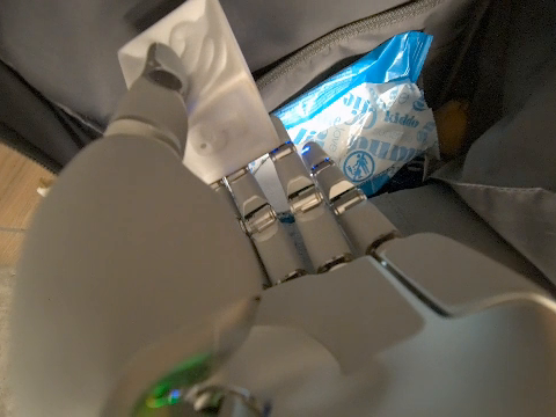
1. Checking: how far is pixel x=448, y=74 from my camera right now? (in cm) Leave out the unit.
23.2
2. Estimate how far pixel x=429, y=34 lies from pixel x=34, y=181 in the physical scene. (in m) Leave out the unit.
0.450
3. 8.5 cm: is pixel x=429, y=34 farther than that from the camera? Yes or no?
Yes
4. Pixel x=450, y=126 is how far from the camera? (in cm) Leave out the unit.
26.3
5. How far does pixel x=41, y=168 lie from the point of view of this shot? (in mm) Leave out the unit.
299
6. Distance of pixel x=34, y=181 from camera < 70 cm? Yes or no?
Yes
